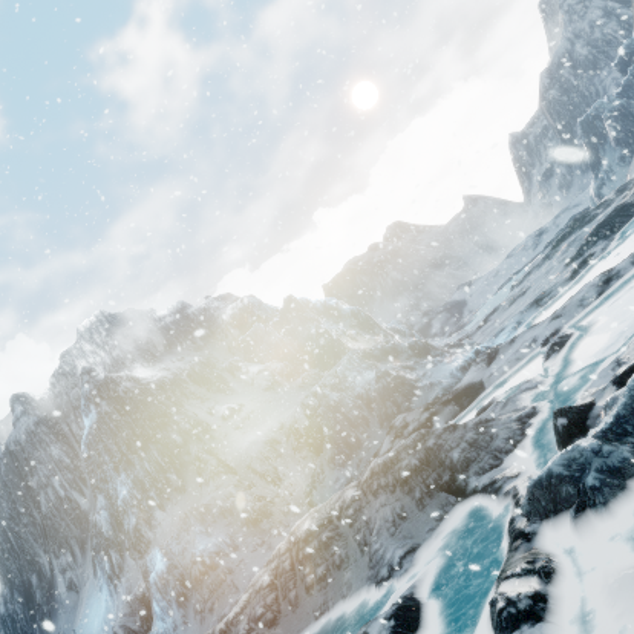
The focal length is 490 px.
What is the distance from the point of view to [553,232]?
69.0 metres

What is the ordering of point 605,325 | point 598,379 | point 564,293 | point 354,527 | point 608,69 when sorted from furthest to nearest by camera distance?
point 608,69, point 564,293, point 605,325, point 354,527, point 598,379

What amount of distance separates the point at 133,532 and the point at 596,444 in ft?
105

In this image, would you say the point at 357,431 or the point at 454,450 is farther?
the point at 357,431

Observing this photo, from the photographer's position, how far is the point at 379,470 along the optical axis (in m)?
13.9

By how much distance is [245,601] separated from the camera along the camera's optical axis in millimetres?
14400

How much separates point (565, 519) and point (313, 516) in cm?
938

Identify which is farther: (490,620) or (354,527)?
(354,527)

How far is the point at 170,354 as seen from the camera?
51117mm

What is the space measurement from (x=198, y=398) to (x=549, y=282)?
1110 inches

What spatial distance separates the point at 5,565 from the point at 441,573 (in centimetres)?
4509

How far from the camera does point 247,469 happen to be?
29.9m

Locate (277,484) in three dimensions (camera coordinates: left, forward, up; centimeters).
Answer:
(222, 2717, -923)

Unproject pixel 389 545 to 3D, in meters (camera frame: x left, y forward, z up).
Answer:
(-1.63, 11.34, -5.21)

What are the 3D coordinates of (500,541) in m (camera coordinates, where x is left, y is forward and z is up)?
(-3.18, 8.77, -3.93)

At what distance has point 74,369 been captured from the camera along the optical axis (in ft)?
166

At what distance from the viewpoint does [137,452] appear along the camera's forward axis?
117ft

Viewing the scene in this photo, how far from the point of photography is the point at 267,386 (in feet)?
136

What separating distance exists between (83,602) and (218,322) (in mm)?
27734

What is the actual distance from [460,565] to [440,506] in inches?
88.5

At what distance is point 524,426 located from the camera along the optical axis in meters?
11.7

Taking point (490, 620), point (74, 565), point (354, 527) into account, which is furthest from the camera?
point (74, 565)

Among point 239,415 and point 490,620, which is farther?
point 239,415
